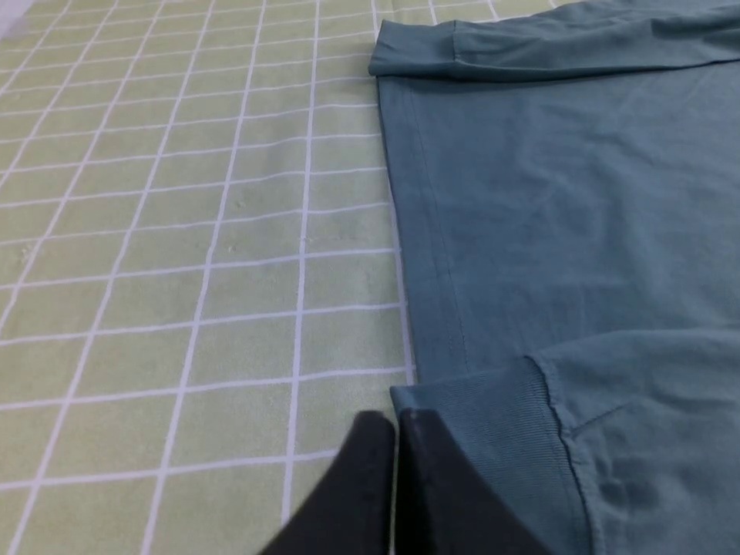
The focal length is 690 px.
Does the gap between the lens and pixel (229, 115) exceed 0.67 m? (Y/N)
N

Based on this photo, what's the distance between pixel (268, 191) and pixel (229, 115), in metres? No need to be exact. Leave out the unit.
0.10

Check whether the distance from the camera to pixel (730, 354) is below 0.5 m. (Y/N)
Y

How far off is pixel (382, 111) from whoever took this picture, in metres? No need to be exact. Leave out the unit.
0.45

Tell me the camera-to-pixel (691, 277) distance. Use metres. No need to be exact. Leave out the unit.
0.31

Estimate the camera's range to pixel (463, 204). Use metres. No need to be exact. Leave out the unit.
0.37

